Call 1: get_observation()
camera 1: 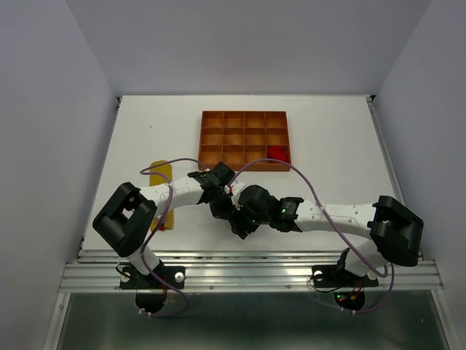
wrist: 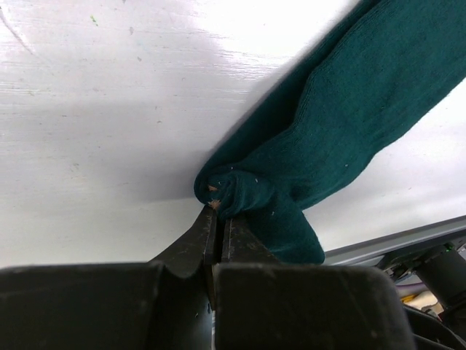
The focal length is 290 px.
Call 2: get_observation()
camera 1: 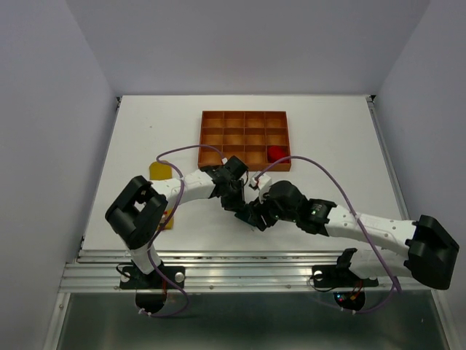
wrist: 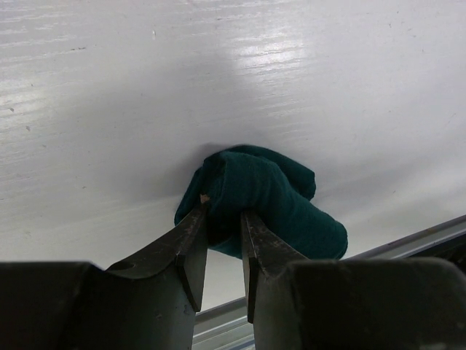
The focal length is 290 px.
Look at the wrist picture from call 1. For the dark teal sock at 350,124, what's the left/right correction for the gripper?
right by 6.6 centimeters
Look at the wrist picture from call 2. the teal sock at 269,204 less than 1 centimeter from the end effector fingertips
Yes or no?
no
